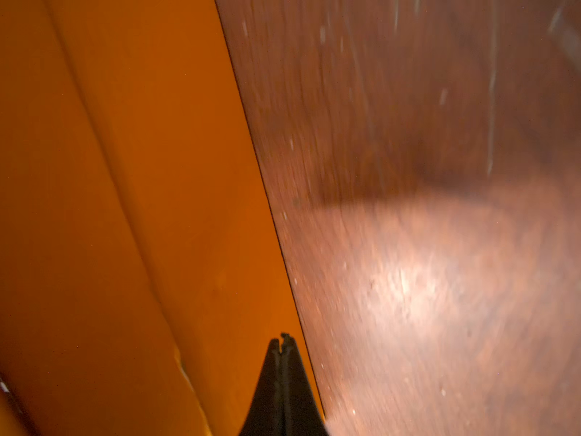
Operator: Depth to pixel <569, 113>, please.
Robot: Around 0.080 meters.
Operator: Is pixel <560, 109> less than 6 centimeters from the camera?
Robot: No.
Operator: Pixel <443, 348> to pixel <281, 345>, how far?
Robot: Around 0.089 meters.
